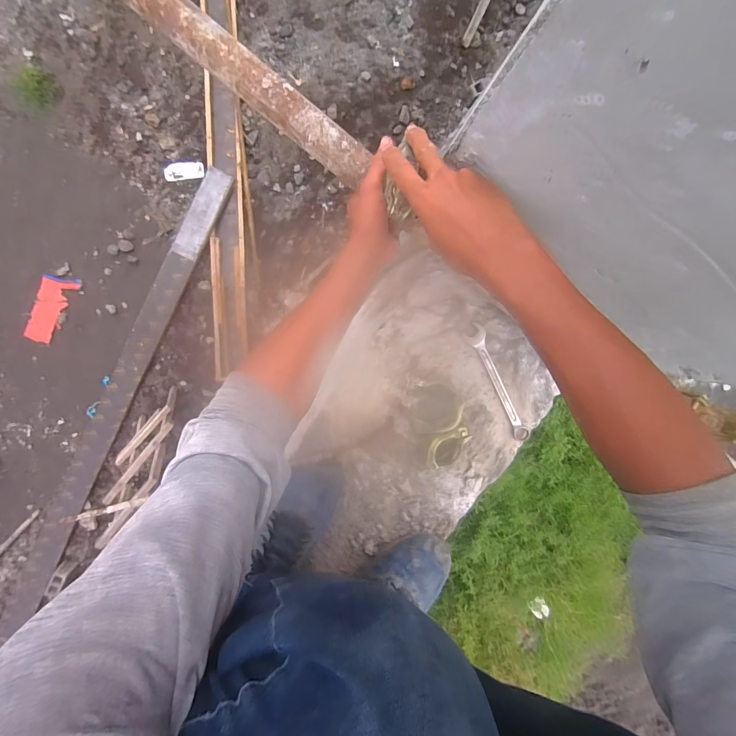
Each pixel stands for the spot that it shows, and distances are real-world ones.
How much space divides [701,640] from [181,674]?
26.9cm

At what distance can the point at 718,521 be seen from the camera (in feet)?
0.733

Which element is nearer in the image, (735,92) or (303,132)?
(735,92)

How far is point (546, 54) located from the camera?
8.44 inches

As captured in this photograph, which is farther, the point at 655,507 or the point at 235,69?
the point at 235,69

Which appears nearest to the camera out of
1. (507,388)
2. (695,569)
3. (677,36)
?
(677,36)

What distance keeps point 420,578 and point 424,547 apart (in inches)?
1.76

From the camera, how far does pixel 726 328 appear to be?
31.7 cm

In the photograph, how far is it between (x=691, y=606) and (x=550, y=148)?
0.321m

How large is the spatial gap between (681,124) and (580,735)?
0.390 metres

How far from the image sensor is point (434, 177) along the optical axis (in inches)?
12.60

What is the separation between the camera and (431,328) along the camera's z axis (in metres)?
0.538

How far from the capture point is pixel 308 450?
0.535 m

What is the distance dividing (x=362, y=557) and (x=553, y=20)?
2.079 ft

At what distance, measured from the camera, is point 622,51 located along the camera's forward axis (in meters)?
0.185

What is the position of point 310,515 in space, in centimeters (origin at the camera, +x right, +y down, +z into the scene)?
(-7.8, 20.3, 48.7)

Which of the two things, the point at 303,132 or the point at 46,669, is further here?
the point at 303,132

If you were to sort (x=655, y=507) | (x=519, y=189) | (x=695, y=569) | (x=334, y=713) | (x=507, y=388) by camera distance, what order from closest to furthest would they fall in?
(x=334, y=713) < (x=695, y=569) < (x=655, y=507) < (x=519, y=189) < (x=507, y=388)

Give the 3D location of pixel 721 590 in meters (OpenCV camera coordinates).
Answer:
(0.209, 0.132, 0.211)

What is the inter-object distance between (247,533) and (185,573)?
0.181ft

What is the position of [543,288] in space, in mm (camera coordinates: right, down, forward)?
(141, -64, 286)

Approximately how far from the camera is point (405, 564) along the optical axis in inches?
21.09

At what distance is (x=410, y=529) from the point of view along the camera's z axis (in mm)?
575
